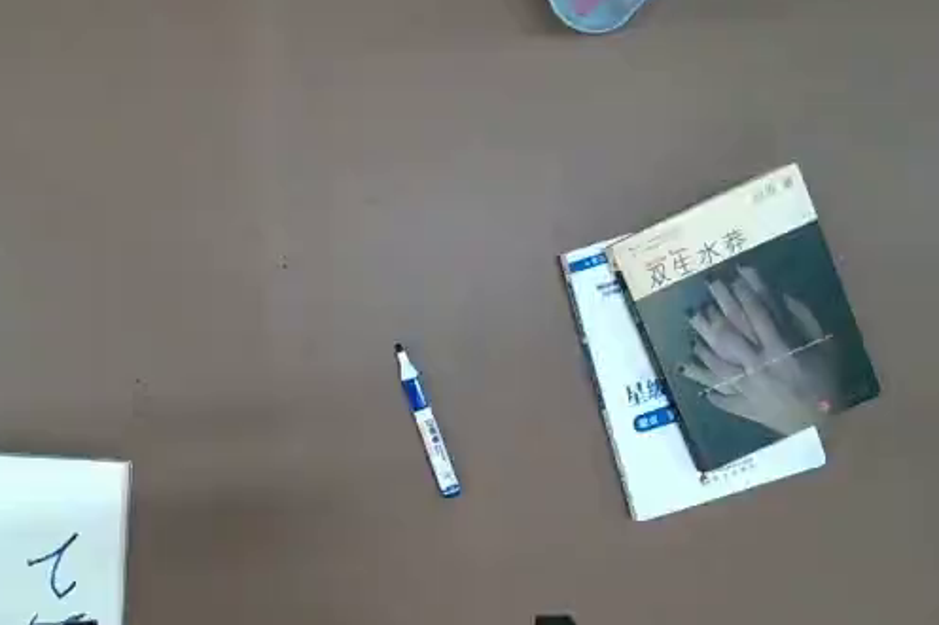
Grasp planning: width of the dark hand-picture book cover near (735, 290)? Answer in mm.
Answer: roughly 162 mm
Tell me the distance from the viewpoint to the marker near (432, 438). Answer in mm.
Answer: roughly 617 mm
